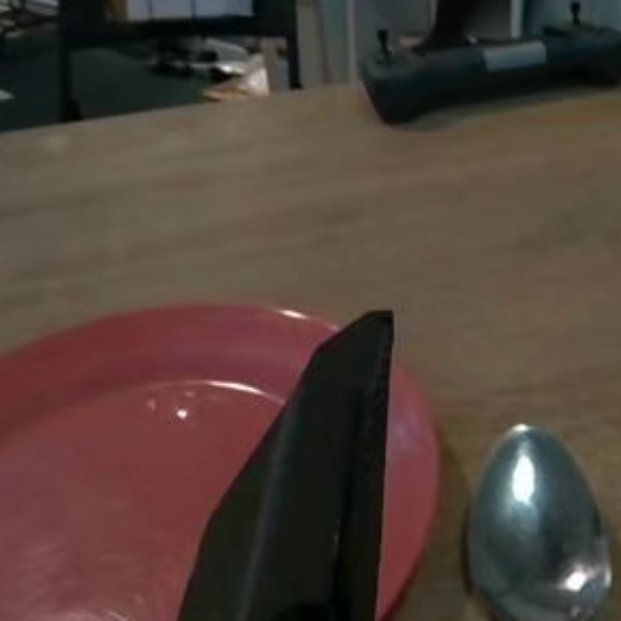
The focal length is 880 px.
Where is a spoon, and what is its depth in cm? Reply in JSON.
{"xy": [538, 544], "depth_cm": 23.9}
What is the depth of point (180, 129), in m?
0.631
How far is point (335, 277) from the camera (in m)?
0.427
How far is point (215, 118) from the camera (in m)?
0.650
